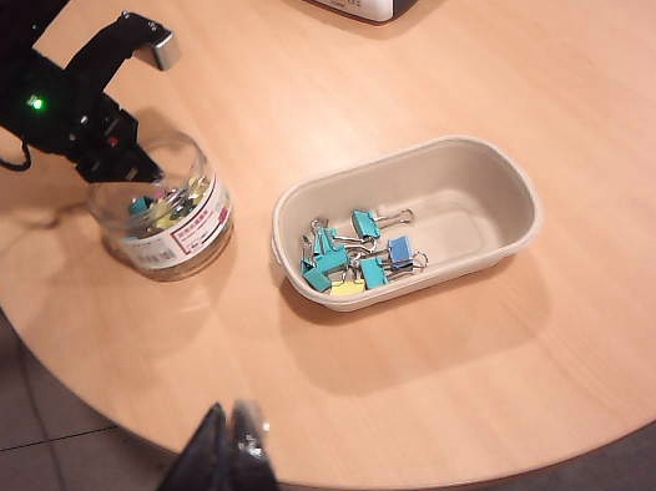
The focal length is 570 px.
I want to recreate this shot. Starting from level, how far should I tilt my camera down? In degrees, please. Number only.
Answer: 57
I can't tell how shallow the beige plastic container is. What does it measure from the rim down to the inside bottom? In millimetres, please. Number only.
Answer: 50
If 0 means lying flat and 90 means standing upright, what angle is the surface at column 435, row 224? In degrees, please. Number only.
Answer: 1
